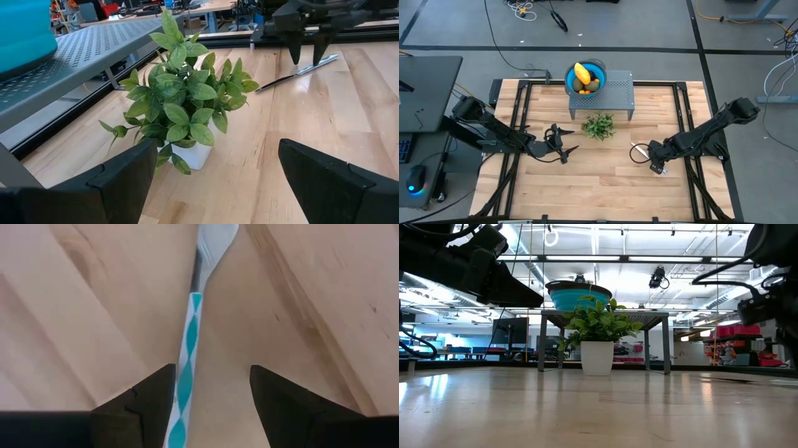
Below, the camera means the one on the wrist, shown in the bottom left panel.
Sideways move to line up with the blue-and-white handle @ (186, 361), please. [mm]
left by 17mm
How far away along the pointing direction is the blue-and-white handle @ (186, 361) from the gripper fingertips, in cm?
approximately 0.7cm
